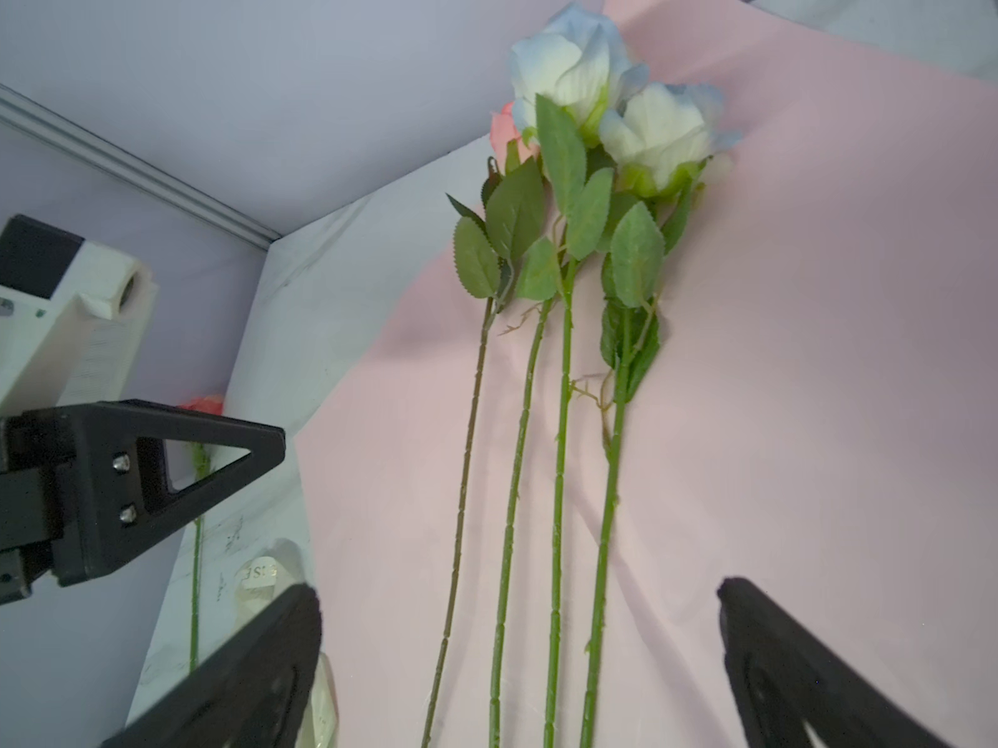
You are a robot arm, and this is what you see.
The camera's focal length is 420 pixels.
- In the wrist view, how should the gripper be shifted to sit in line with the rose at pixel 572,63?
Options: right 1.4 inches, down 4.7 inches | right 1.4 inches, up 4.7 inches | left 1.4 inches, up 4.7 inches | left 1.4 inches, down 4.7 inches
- right 1.4 inches, up 4.7 inches
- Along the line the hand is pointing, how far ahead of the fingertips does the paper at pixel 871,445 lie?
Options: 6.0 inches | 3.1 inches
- 3.1 inches
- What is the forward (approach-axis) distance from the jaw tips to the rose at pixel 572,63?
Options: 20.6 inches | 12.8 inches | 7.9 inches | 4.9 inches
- 7.9 inches
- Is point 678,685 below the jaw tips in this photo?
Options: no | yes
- yes
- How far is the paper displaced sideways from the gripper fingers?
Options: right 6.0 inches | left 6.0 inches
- right 6.0 inches
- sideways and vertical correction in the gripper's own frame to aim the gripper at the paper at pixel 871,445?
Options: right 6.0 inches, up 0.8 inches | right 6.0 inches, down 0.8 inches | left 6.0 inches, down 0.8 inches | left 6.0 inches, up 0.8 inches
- right 6.0 inches, down 0.8 inches
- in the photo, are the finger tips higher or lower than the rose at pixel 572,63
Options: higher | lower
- lower
